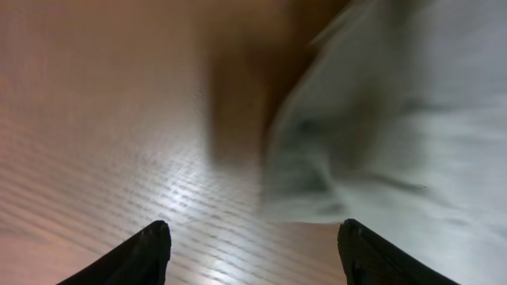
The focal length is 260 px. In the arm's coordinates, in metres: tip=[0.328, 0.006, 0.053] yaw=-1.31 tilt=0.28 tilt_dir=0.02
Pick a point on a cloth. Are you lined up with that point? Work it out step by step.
Cloth: at (386, 158)
Where the gripper would land: (247, 179)
Error right in the picture ≈ 0.086 m
Error up in the picture ≈ 0.013 m
Picture right, in the arm's axes = (cos(yaw), sin(yaw)) = (cos(-1.31), sin(-1.31)) = (0.258, -0.966)
Picture up, in the arm's axes = (-sin(yaw), cos(yaw)) = (0.966, 0.258)
Move = error right × picture right + error up × picture up = 0.086 × (0.258, -0.966) + 0.013 × (0.966, 0.258) = (0.035, -0.080) m
New position = tip + move = (0.328, 0.006) + (0.035, -0.080) = (0.363, -0.074) m
Length of the move = √(0.035² + (-0.080)²) = 0.087 m
Lined up (within 0.02 m)? 0.087 ≥ 0.02, so no
